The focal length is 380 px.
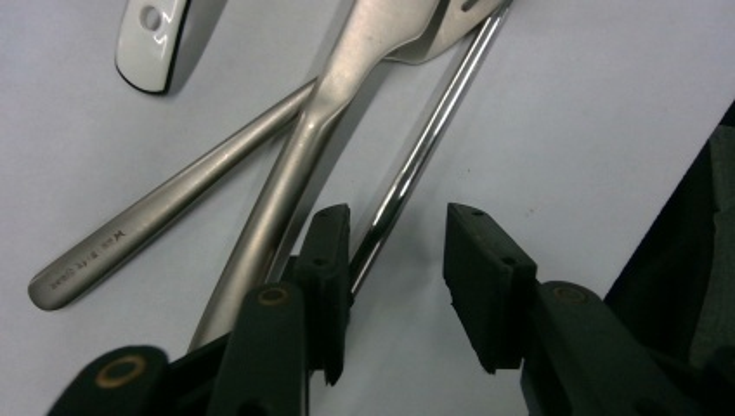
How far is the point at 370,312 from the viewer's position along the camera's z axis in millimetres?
118

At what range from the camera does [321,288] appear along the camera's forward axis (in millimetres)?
67

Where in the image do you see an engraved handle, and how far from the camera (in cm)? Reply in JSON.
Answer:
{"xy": [174, 208], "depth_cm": 11.4}

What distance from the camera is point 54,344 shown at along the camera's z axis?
0.390 feet

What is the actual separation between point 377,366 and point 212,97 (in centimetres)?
9.8

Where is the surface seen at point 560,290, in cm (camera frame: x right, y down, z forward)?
(3.6, 1.5, 6.9)

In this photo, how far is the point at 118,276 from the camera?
0.386 ft

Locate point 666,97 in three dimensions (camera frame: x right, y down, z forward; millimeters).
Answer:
(91, -34, 113)

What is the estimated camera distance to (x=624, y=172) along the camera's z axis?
4.53 inches

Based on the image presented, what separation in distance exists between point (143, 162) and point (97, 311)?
50mm

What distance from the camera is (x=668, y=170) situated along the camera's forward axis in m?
0.12

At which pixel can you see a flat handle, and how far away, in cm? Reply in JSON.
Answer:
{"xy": [295, 174], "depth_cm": 10.6}

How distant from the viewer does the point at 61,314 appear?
0.12 metres

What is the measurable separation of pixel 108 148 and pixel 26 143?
2.5cm

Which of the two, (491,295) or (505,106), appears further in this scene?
(505,106)

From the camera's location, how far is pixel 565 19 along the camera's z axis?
0.365 feet

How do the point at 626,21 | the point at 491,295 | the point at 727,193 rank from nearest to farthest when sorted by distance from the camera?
the point at 491,295 < the point at 626,21 < the point at 727,193

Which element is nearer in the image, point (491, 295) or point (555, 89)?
point (491, 295)

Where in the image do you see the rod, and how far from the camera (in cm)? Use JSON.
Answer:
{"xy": [425, 148], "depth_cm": 11.4}

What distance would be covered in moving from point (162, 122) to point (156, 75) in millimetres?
14
